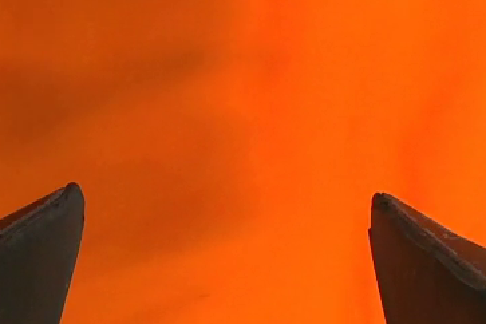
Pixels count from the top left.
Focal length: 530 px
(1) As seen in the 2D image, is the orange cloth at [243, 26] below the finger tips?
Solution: no
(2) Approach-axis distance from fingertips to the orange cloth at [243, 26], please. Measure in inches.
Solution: 4.7in
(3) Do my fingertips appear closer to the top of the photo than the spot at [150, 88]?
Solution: no
